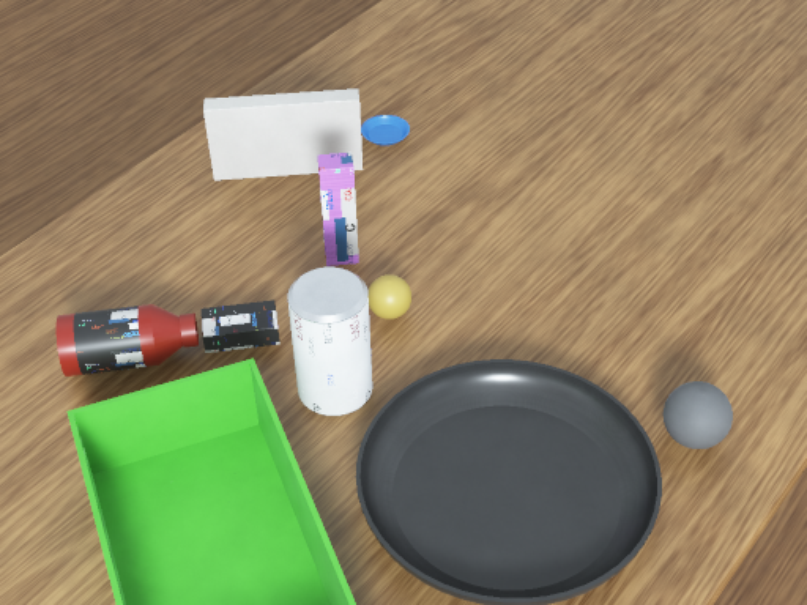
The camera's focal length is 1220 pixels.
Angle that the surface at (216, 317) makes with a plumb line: 90 degrees
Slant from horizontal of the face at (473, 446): 0 degrees
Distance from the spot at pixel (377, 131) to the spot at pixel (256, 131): 6.1in
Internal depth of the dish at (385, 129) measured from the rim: 0.3in
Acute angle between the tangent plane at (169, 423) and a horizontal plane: 90 degrees
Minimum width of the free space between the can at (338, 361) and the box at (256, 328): 1.8in
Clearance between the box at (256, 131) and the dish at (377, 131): 0.8in
